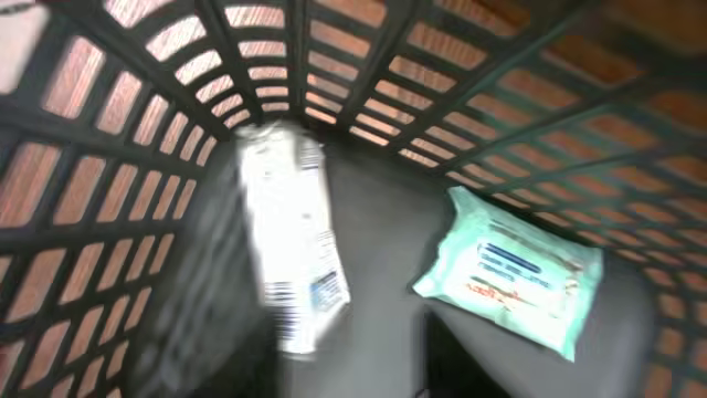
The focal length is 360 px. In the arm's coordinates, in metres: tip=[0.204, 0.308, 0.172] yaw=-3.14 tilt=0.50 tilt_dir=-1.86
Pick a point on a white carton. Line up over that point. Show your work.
White carton: at (286, 239)
Going straight down, the gripper lands at: (320, 256)
Offset right in the picture: about -0.021 m
Offset up in the picture: about 0.012 m
Picture right, in the arm's axes = (cos(yaw), sin(yaw)) = (cos(-3.14), sin(-3.14)) = (-1.000, -0.002)
Picture up, in the arm's axes = (-sin(yaw), cos(yaw)) = (0.002, -1.000)
Move = offset right * picture right + offset up * picture up = -0.021 * (-1.000, -0.002) + 0.012 * (0.002, -1.000) = (0.021, -0.012) m
Goal = tip + move = (0.204, 0.308) + (0.021, -0.012) = (0.225, 0.296) m
Distance to move = sqrt(0.021^2 + (-0.012)^2) = 0.024 m
Lined up before moving (within 0.02 m)? 0.024 >= 0.02, so no
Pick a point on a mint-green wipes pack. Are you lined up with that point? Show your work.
Mint-green wipes pack: at (510, 271)
Going straight down, the gripper lands at: (320, 256)
Offset right in the picture: about 0.128 m
Offset up in the picture: about -0.010 m
Picture right, in the arm's axes = (cos(yaw), sin(yaw)) = (cos(-3.14), sin(-3.14)) = (-1.000, -0.002)
Picture up, in the arm's axes = (-sin(yaw), cos(yaw)) = (0.002, -1.000)
Move = offset right * picture right + offset up * picture up = 0.128 * (-1.000, -0.002) + (-0.010) * (0.002, -1.000) = (-0.128, 0.010) m
Goal = tip + move = (0.204, 0.308) + (-0.128, 0.010) = (0.076, 0.318) m
Distance to move = sqrt((-0.128)^2 + 0.010^2) = 0.128 m
Lined up (within 0.02 m)? 0.128 >= 0.02, so no
